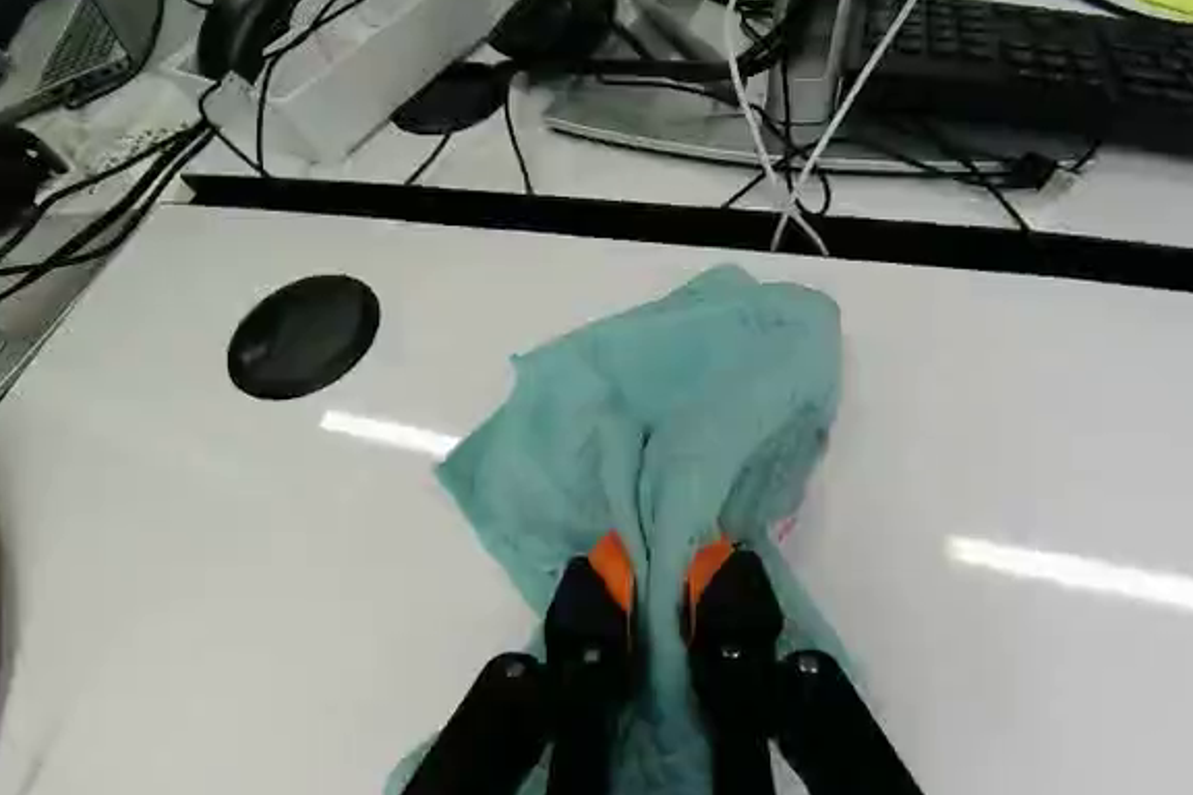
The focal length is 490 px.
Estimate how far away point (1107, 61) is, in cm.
28.2
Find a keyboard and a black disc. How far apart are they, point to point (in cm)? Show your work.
Keyboard: at (1094, 75), depth ≈ 27.3 cm
Black disc: at (303, 336), depth ≈ 28.4 cm
Difference across the image ≈ 47.9 cm
Depth difference = 28.4 - 27.3 = 1.1 cm
Total distance = √(difference across the image² + depth difference²) = √(47.9² + 1.1²) = 47.9 cm
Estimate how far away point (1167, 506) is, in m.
0.204
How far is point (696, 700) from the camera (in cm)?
12.7
